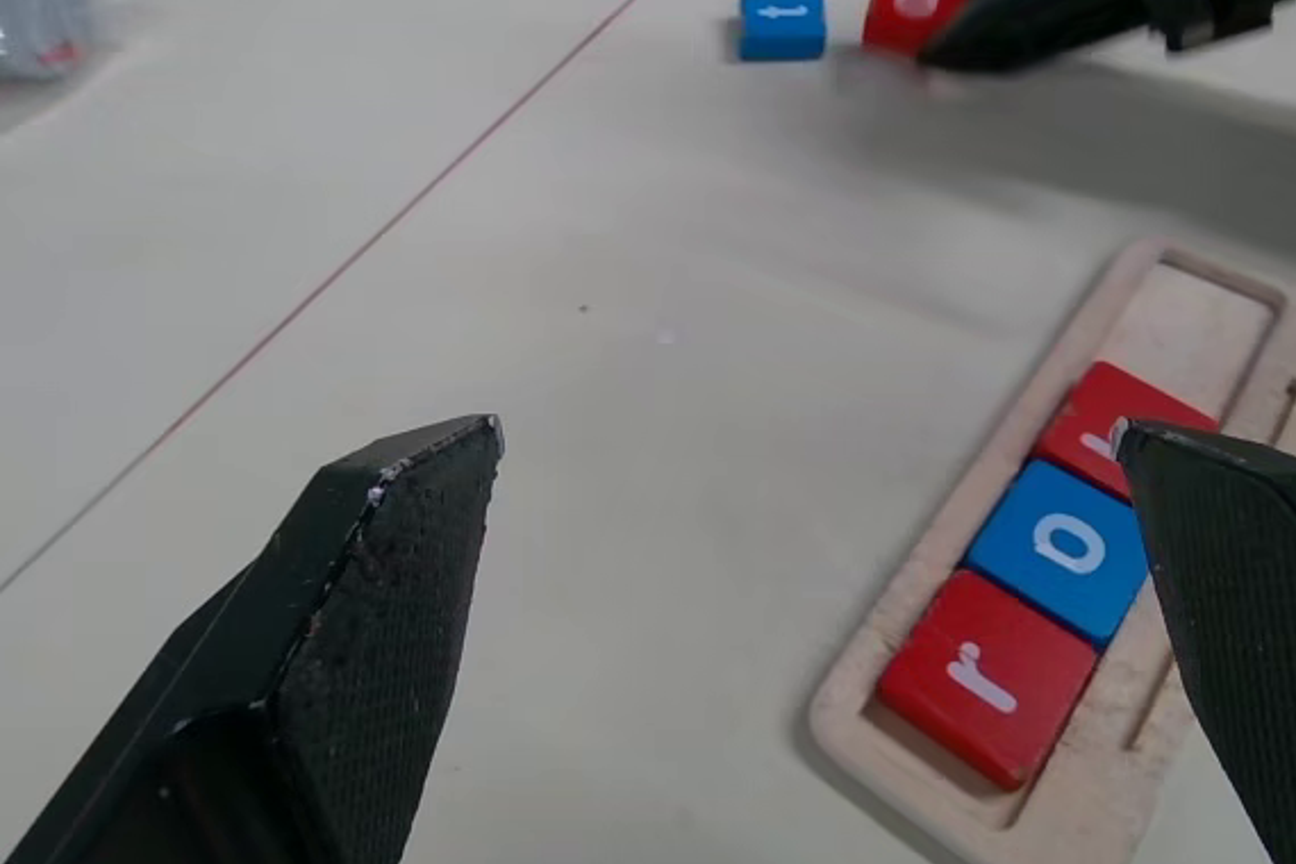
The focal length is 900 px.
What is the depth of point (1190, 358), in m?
0.21
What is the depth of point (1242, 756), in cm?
7.8
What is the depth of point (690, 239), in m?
0.25
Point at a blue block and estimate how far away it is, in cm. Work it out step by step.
Position in the image: (1058, 540)
Opposite edges: (1001, 505), (1136, 590)
Apparent size = sqrt((1136 - 1001)^2 + (590 - 505)^2) = 160 px
Real size ≈ 3.0 cm
Distance = focal length * real size / apparent size = 900 * 3.0 / 160 = 16.9 cm
